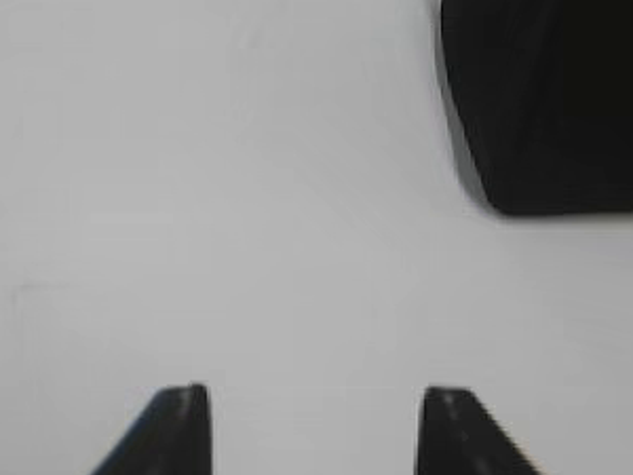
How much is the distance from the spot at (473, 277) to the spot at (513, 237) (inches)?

1.1 in.

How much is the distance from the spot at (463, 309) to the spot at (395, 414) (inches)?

2.2 in.

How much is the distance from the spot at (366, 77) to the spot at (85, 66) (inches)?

5.4 in.

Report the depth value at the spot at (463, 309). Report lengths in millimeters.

411 mm.

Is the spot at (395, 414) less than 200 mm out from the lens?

No.

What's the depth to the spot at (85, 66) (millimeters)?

503 mm.

